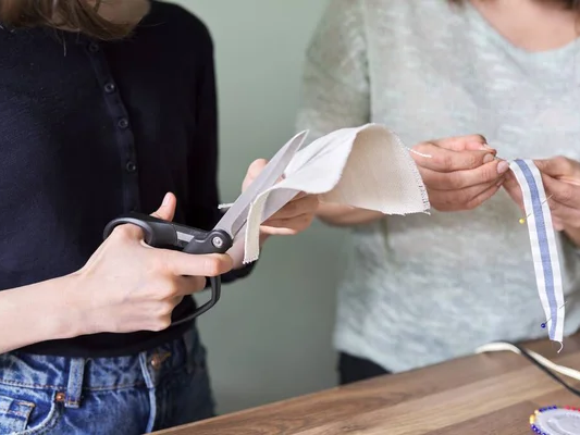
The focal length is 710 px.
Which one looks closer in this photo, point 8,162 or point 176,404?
point 8,162

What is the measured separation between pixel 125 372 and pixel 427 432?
274mm

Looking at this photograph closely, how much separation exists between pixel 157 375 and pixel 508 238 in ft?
1.42

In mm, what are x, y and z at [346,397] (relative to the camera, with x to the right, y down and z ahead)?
(52, 167, 652)

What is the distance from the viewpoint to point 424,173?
0.67m

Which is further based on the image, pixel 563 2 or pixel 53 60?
pixel 563 2

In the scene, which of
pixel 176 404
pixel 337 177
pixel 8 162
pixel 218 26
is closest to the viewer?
pixel 337 177

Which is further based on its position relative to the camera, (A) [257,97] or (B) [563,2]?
(A) [257,97]

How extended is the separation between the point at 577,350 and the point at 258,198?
0.46m

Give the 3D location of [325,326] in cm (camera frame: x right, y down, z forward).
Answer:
(6, 20, 127)

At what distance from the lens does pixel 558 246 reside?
2.74ft

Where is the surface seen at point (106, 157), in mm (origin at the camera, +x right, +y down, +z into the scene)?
(-167, -55, 643)

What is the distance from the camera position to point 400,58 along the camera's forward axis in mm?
806

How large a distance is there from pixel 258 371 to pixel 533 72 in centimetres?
69

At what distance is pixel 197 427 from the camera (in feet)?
1.95

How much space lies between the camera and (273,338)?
1228mm

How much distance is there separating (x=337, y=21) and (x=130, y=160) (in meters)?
0.32

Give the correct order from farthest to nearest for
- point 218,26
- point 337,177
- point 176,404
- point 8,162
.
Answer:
point 218,26
point 176,404
point 8,162
point 337,177

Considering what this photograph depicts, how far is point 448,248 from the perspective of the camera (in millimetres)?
828

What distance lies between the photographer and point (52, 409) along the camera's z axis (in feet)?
1.97

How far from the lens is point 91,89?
65cm

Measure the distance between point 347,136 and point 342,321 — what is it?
45 centimetres

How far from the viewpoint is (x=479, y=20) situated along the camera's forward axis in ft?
2.64
